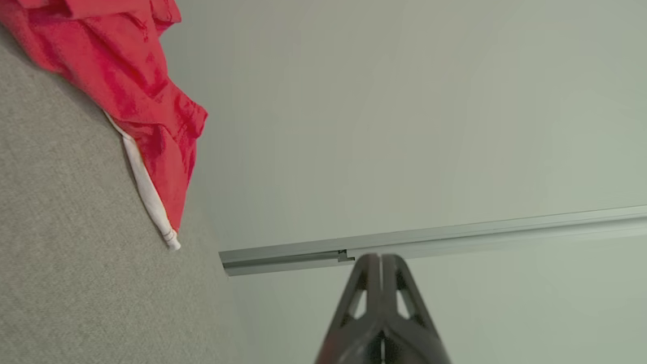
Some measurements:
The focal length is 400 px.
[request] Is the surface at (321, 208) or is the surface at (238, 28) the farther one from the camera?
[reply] The surface at (321, 208).
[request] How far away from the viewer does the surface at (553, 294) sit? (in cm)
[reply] 74.3 cm.
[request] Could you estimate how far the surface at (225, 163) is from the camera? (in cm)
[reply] 70.4 cm.
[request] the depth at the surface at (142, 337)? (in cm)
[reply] 27.6 cm.
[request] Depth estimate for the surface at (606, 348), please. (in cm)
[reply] 78.5 cm.
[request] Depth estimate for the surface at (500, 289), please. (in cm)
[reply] 75.4 cm.
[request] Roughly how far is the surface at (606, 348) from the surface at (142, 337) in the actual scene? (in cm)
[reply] 93.8 cm.
